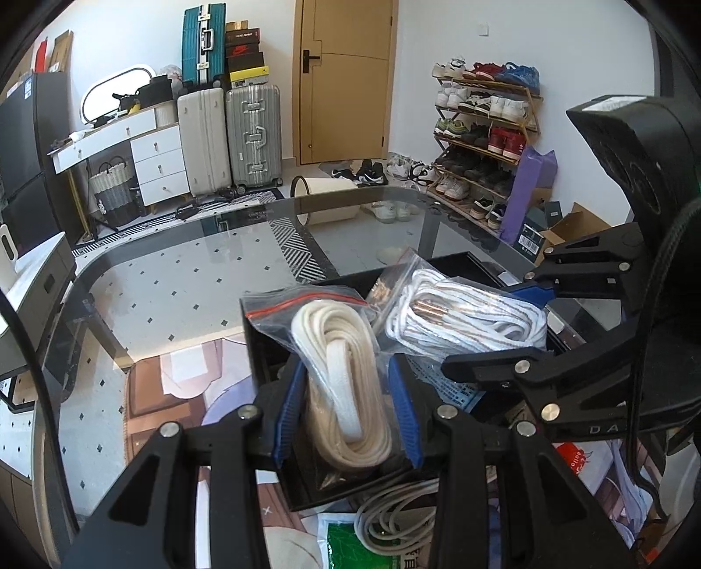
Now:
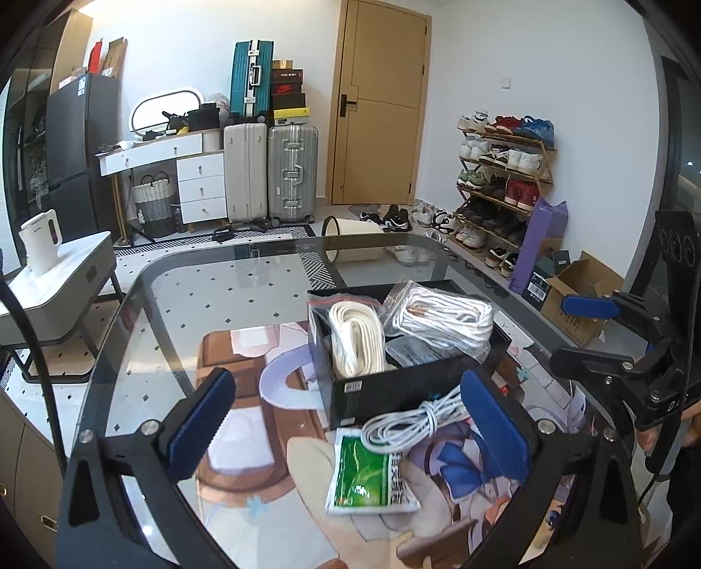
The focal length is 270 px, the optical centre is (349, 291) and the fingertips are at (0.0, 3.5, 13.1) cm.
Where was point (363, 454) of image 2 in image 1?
[363, 553]
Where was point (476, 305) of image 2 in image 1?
[525, 309]
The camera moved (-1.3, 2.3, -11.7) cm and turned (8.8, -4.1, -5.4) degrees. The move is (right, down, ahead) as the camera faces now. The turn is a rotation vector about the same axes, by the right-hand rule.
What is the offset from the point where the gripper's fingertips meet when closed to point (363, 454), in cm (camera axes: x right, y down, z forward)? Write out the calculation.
Same point in image 1: (363, 553)
Lens distortion: too large to triangulate
Estimated depth ≈ 18.5 cm
Right of the camera ≈ 1.2 cm
Down from the camera ≈ 12.9 cm
From the fingertips = (right, down, depth) − fingertips = (1.2, 12.9, 18.5) − (0.0, 3.5, 13.1) = (1.2, 9.4, 5.4) cm
Is that point where the fingertips would close? no
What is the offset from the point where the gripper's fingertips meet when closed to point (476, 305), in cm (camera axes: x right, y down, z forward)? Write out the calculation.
Same point in image 1: (525, 309)
Lens distortion: too large to triangulate
Estimated depth ≈ 23.0 cm
Right of the camera ≈ 11.8 cm
Down from the camera ≈ 1.3 cm
From the fingertips = (right, down, depth) − fingertips = (11.8, 1.3, 23.0) − (0.0, 3.5, 13.1) = (11.8, -2.2, 9.9) cm
Is that point where the fingertips would close? no
